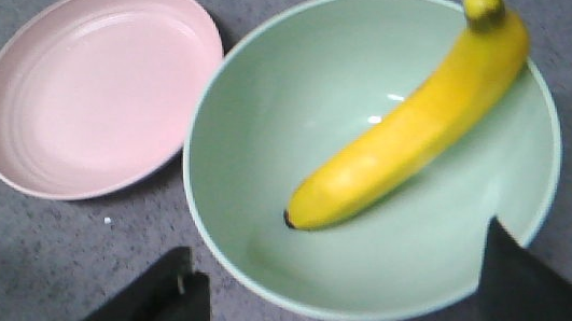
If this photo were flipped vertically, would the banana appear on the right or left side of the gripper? right
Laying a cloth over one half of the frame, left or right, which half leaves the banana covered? right
